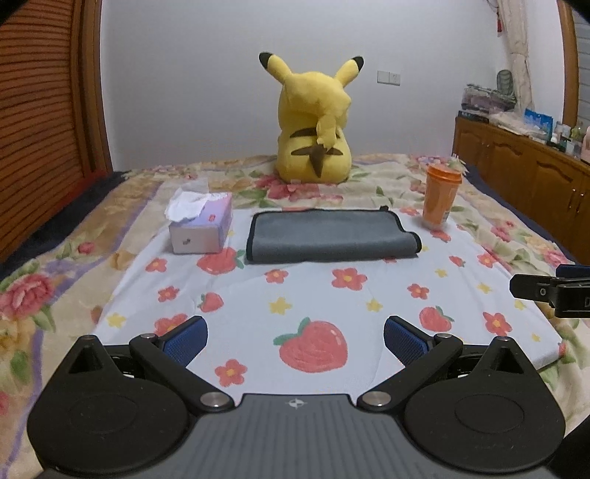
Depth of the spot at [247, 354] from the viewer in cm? about 28.5 cm
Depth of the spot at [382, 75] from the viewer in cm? about 146.9 cm
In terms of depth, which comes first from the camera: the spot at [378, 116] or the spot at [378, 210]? the spot at [378, 210]
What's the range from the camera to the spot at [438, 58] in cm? about 136.9 cm
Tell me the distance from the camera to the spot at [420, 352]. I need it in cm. about 9.8 cm
